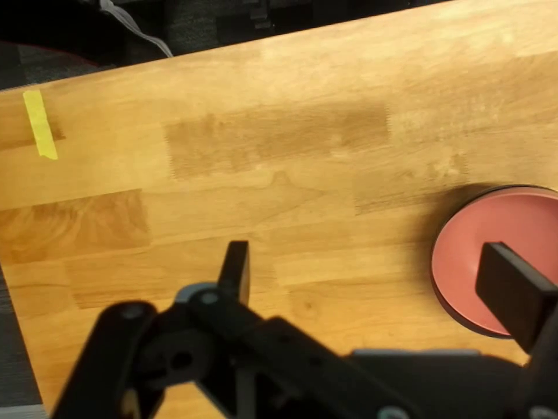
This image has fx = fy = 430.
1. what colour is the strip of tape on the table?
the strip of tape is yellow.
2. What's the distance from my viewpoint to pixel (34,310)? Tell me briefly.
Around 62.3cm.
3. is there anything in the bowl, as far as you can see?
no, it looks empty
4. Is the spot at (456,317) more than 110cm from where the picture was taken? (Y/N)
N
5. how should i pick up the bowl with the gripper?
put one finger inside and one outside the rim, then close gently and lift it straight up.
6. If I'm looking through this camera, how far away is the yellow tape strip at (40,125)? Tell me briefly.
Approximately 56.4cm.
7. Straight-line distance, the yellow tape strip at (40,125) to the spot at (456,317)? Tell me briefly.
roughly 57.2cm
